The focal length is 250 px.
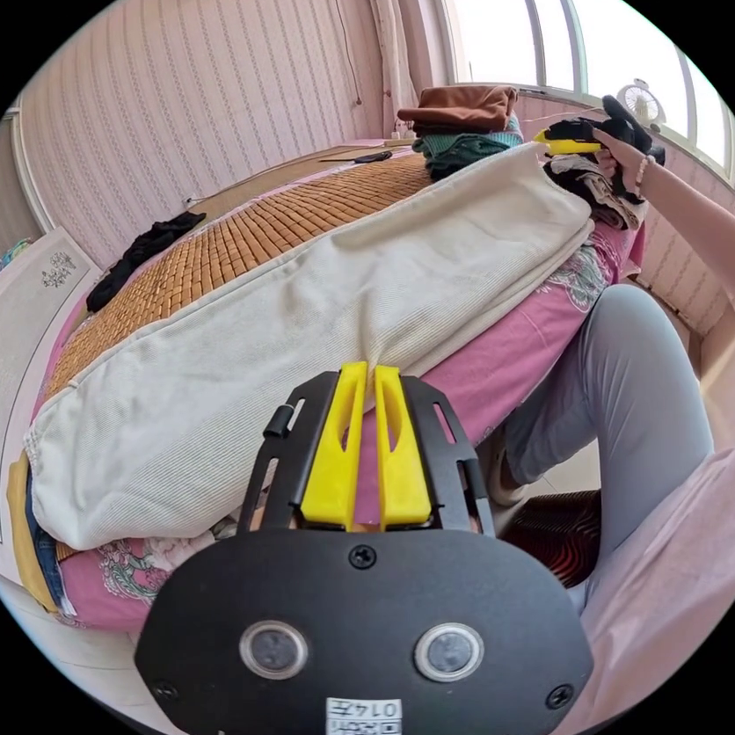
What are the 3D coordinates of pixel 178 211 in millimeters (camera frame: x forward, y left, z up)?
(1344, 1481, 1196)

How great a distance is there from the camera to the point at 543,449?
438 mm

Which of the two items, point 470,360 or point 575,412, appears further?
point 575,412

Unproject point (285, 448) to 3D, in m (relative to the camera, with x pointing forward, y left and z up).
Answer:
(0.077, 0.027, -0.027)

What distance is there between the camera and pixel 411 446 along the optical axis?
8.0 cm

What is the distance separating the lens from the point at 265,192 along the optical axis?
883 mm

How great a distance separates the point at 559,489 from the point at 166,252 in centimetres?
163.4

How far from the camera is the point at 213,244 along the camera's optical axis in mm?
595

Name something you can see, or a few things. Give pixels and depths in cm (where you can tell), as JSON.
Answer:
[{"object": "white pants", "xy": [316, 310], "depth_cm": 26.5}, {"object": "bed", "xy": [510, 355], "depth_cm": 24.3}, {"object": "black garment", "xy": [147, 251]}, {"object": "bamboo mat", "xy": [237, 238], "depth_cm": 56.7}]

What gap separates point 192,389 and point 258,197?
100.7cm

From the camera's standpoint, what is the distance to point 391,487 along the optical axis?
0.068 metres

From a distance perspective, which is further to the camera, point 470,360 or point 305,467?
point 470,360

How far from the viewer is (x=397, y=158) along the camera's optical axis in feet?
2.799

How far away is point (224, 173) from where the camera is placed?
4.442ft

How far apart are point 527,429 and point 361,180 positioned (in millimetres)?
878

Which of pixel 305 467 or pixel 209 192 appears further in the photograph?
pixel 209 192

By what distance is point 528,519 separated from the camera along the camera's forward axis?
0.468 metres

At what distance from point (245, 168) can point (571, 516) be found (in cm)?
252.6
